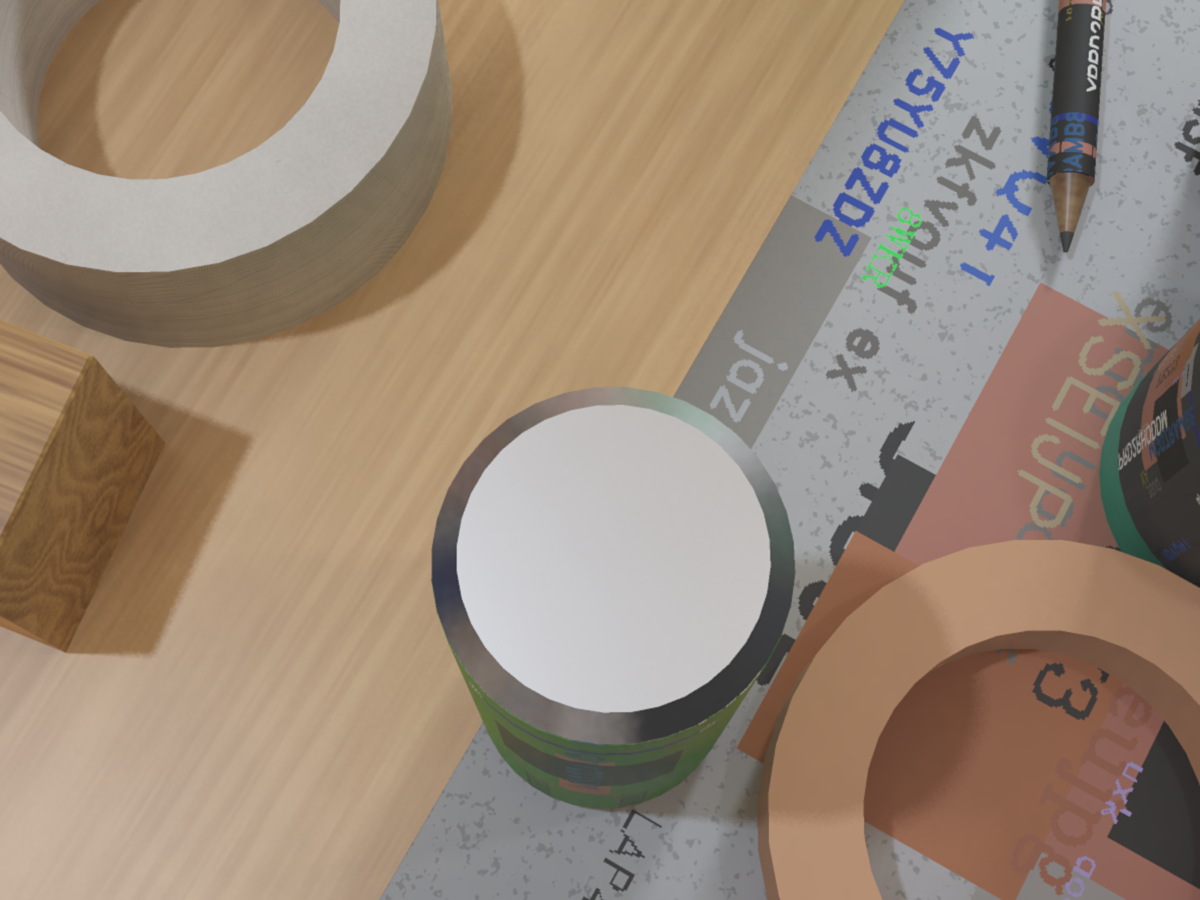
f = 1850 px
**Question:** Is the surface at 359,234 less than 20 centimeters away from where the picture was taken?
[A] No [B] Yes
**Answer:** [A] No

**Question:** Which has more distance from the camera: the surface at 687,668 or the surface at 1082,511?
[A] the surface at 1082,511 [B] the surface at 687,668
**Answer:** [A] the surface at 1082,511

**Question:** closer to camera: the can at 611,588 or the surface at 748,714?
[A] the surface at 748,714 [B] the can at 611,588
**Answer:** [B] the can at 611,588

**Question:** In this picture, how far from the camera is the surface at 625,734?
[A] 26.2 centimeters [B] 16.1 centimeters
**Answer:** [A] 26.2 centimeters

**Question:** Can you tell how far the surface at 572,810 is from the camera?
[A] 38.8 centimeters [B] 62.8 centimeters [C] 24.0 centimeters
**Answer:** [A] 38.8 centimeters

**Question:** What distance is there between the surface at 687,668 and the can at 611,588 in centimetres?
**Answer:** 1.6 centimeters

**Question:** Can you estimate how far the surface at 1082,511 is from the surface at 625,734?
[A] 17.9 centimeters [B] 27.8 centimeters
**Answer:** [A] 17.9 centimeters

